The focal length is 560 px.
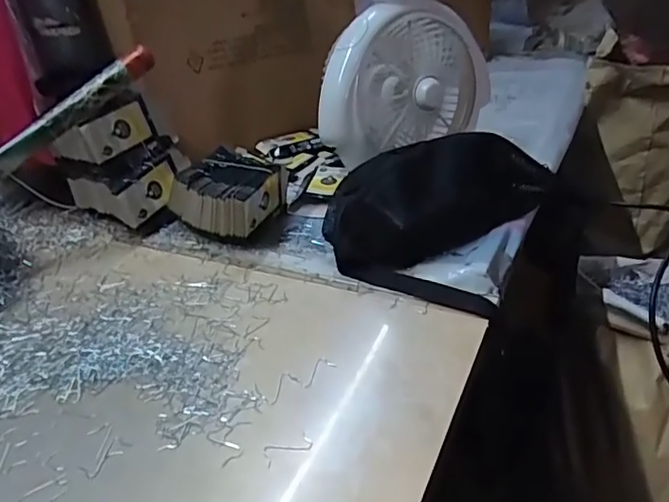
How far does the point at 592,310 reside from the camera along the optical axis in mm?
826

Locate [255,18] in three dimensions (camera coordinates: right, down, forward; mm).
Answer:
(-114, -339, 816)

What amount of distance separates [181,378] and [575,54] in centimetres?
113.2

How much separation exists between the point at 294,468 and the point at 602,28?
1215mm

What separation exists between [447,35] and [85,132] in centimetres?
45.9

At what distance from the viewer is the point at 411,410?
1.388 feet

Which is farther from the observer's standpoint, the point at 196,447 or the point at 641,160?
the point at 641,160

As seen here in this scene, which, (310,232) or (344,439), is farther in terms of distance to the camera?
(310,232)

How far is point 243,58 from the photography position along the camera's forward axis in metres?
0.85

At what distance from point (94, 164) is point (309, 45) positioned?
423mm

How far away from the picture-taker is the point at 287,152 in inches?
33.12

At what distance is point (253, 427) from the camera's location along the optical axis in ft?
1.38

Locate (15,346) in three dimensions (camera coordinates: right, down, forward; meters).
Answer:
(-0.295, 0.089, 0.521)

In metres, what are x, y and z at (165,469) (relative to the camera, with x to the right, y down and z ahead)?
(-0.119, 0.154, 0.395)

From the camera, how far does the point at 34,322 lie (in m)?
0.55

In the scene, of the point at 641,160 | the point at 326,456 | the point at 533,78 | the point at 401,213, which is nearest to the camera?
the point at 326,456

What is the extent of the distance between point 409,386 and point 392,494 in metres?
0.10

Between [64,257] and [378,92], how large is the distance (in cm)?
43.5

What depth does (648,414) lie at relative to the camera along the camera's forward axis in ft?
2.52

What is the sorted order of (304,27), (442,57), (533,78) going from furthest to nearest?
(533,78), (304,27), (442,57)

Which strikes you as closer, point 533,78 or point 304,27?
point 304,27

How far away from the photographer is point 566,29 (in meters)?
1.32

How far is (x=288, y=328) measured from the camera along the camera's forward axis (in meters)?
0.51
